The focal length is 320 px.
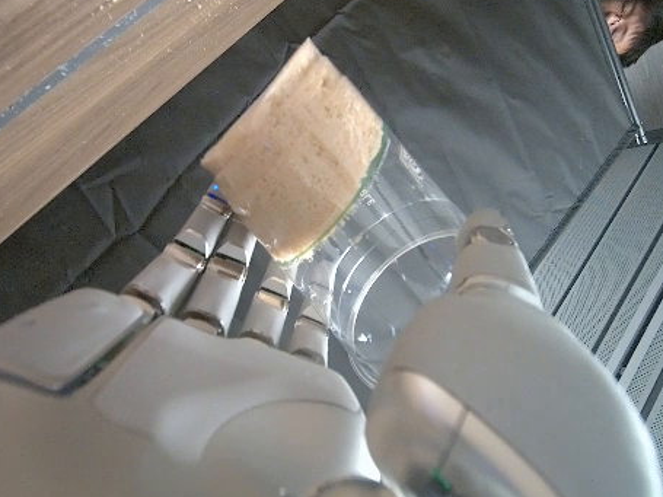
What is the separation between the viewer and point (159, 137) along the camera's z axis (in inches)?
19.43

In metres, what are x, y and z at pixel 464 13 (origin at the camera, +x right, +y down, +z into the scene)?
(0.285, -0.477, 0.778)

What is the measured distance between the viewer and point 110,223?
1.537 ft

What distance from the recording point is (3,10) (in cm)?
14.9

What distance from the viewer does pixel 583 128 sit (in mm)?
1004

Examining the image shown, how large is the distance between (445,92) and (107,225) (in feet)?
2.367

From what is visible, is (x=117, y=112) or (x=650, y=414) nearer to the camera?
(x=117, y=112)

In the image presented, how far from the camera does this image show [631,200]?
189.1cm

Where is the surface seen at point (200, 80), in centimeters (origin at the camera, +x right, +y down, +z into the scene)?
(-21.6, -25.2, 51.7)

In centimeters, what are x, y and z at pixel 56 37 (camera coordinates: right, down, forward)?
(-17.6, -12.5, 19.3)

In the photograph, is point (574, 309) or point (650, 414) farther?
point (574, 309)

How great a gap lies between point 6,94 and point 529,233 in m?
1.058

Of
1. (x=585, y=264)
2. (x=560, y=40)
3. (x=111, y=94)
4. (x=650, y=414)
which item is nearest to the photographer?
(x=111, y=94)

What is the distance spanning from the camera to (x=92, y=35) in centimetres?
22.1

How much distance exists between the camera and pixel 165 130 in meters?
0.497

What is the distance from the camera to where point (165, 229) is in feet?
1.669

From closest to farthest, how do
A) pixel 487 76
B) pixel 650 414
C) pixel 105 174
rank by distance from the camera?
pixel 105 174 < pixel 487 76 < pixel 650 414

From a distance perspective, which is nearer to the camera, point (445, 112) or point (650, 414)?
point (445, 112)

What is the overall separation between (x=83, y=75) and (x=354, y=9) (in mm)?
548

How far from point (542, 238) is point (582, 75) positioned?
41.7cm

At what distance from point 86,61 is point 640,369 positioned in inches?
71.07

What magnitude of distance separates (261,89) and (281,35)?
0.095 meters

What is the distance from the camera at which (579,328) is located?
61.23 inches
